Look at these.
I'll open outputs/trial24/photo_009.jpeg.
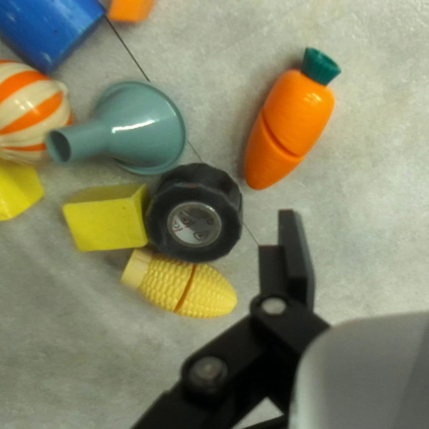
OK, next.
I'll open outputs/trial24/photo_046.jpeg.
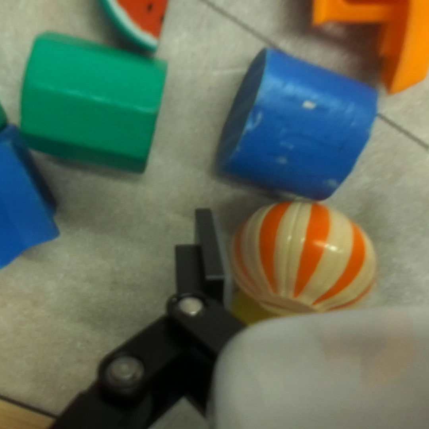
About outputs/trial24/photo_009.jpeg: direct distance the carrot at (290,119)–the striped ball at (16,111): 13 cm.
